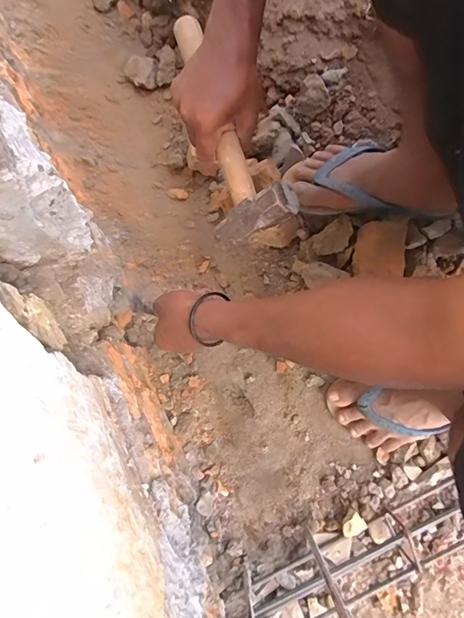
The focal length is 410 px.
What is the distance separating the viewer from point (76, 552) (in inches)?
10.14

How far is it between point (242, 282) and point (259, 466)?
304 millimetres

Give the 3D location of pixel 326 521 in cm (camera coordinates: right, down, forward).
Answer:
(14.3, 32.0, 61.5)

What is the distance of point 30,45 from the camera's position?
32.56 inches

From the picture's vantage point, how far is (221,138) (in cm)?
45.0

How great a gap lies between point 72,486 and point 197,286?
0.460 meters

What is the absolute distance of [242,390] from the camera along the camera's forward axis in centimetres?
68.0

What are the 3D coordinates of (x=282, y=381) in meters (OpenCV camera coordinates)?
(0.083, 0.120, 0.674)

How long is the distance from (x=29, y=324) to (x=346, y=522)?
510mm

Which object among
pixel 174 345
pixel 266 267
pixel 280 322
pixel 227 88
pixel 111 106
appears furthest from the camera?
pixel 111 106

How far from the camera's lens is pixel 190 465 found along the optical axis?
0.645 meters

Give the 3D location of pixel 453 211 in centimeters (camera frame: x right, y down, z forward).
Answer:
(34.3, -15.1, 63.3)

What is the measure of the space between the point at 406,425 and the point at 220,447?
28.3 cm

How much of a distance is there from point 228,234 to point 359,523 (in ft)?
1.516

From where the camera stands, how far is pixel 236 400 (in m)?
0.677

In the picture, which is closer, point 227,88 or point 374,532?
point 227,88

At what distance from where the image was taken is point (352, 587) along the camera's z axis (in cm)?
60.9

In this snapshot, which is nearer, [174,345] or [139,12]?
[174,345]

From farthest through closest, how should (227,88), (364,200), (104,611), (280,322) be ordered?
1. (364,200)
2. (227,88)
3. (280,322)
4. (104,611)

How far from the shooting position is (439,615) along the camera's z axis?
60.7cm

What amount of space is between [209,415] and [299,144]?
1.577ft

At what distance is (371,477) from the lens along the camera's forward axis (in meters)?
0.635

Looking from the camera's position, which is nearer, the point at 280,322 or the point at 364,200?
the point at 280,322
